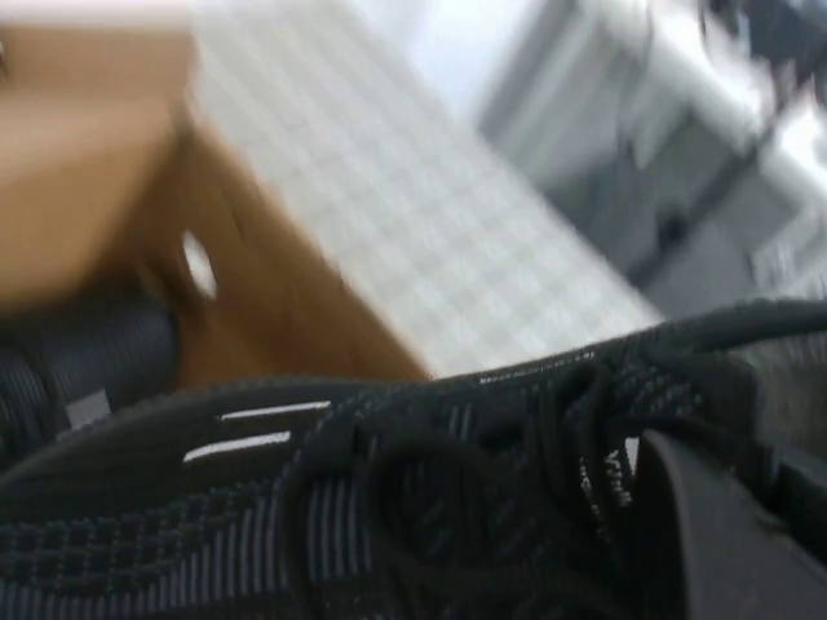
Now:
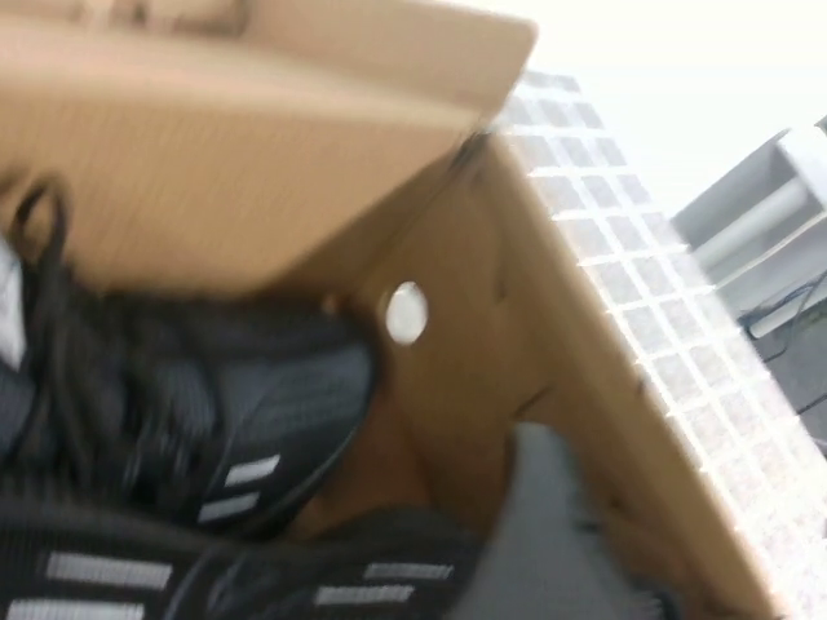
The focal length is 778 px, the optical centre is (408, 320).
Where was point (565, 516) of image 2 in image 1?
on the gripper
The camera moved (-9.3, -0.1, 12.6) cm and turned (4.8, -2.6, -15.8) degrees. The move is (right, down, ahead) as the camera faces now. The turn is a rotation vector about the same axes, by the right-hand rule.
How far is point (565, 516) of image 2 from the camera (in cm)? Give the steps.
Match in image 1: it moves with the camera, so can't triangulate
Estimated depth ≈ 9.8 cm
